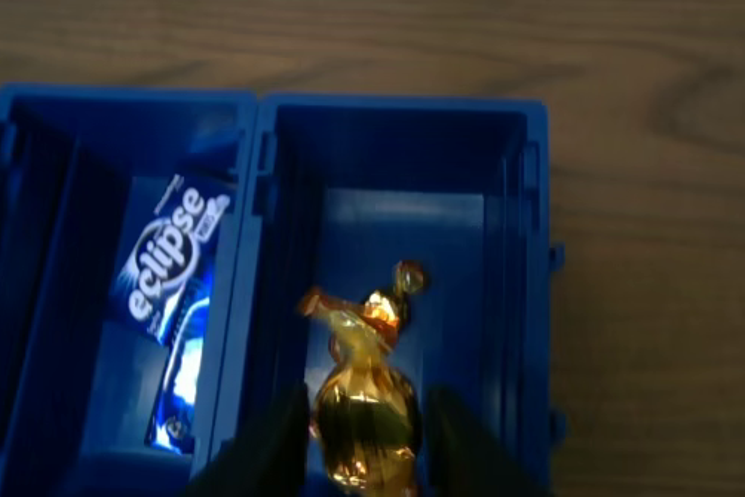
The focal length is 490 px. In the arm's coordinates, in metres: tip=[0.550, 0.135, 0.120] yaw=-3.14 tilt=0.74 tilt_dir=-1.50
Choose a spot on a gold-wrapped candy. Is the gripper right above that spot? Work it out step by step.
Gold-wrapped candy: at (362, 386)
Where the gripper would land: (374, 383)
Error right in the image ≈ -0.001 m
Error up in the image ≈ 0.000 m
Image right, in the arm's axes = (cos(yaw), sin(yaw)) = (cos(-3.14), sin(-3.14)) = (-1.000, -0.002)
Image up, in the arm's axes = (-sin(yaw), cos(yaw)) = (0.002, -1.000)
Move = error right × image right + error up × image up = -0.001 × (-1.000, -0.002) + 0.000 × (0.002, -1.000) = (0.001, 0.000) m
New position = tip + move = (0.550, 0.135) + (0.001, 0.000) = (0.551, 0.135) m
Distance to move = √(0.001² + 0.000²) = 0.001 m
Lined up (within 0.02 m)? 0.001 < 0.02, so yes
